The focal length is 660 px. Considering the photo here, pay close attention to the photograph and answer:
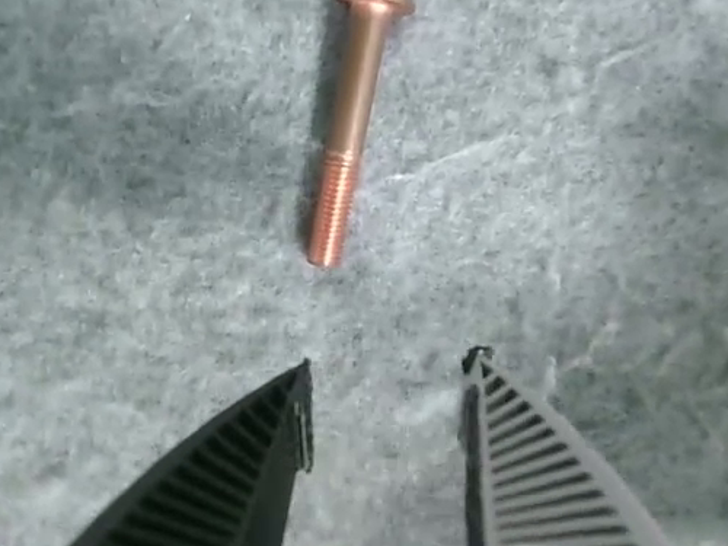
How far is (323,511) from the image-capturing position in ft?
0.604

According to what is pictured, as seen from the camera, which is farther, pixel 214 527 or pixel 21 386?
pixel 21 386

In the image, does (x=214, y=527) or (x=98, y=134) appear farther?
(x=98, y=134)

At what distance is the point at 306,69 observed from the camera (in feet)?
0.551

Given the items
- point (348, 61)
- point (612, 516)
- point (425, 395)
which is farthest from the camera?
point (425, 395)

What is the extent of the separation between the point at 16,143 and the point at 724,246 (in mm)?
188

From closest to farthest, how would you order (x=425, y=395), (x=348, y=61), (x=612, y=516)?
(x=612, y=516) < (x=348, y=61) < (x=425, y=395)

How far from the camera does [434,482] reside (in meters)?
0.185

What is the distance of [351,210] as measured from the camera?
0.174m

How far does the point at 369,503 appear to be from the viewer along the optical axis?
0.606 feet

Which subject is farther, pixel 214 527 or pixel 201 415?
pixel 201 415

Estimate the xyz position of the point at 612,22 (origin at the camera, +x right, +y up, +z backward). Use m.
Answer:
(0.064, 0.064, -0.172)

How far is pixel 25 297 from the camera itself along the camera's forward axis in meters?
0.170

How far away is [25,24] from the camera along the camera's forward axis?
6.35 inches

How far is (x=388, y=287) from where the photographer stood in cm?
17.7

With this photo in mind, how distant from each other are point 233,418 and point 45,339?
3.42 inches

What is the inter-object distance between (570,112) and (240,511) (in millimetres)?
133

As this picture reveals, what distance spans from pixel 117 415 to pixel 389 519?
8.1 centimetres

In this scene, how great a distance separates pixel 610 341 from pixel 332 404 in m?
0.079

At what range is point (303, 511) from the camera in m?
0.184

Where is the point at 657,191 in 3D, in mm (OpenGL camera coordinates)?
(79, 22, -179)

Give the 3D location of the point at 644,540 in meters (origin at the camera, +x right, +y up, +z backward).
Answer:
(0.033, -0.032, -0.079)

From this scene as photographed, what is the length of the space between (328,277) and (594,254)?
7.3 cm
